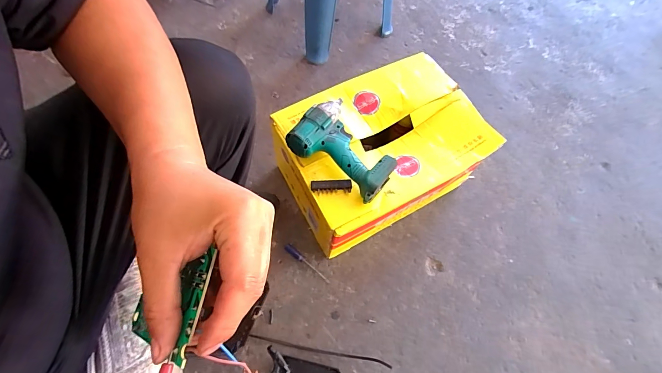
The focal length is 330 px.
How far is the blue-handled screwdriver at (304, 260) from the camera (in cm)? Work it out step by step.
Edges: (285, 245), (329, 282)
Real size across the view ≈ 13.0 cm
Size in the image = √((329 - 285)² + (282 - 245)²) = 57 px
Depth = focal length × real size / size in the image = 330 × 13.0 / 57 = 75.3 cm
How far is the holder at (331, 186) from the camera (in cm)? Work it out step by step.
Edges: (310, 186), (352, 186)
Real size across the view ≈ 7.6 cm
Size in the image = 352 - 310 = 42 px
Depth = focal length × real size / size in the image = 330 × 7.6 / 42 = 59.7 cm
